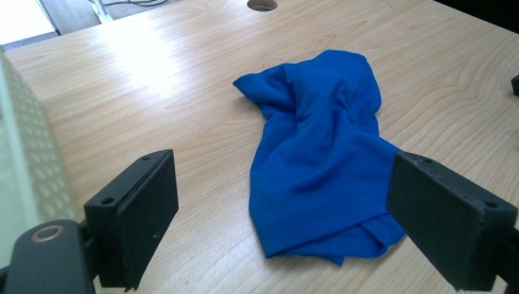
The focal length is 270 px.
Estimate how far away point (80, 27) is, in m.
1.500
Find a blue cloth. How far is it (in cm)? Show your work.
Position in the image: (323, 162)
Endpoints: (252, 167), (396, 149)
Size in pixels = sqrt((396 - 252)**2 + (167 - 149)**2) = 145 px
Real size ~ 11.6 cm
Depth = focal length * real size / size in pixels = 270 * 11.6 / 145 = 21.6 cm
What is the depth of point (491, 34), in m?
0.385
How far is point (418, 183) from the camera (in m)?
0.081
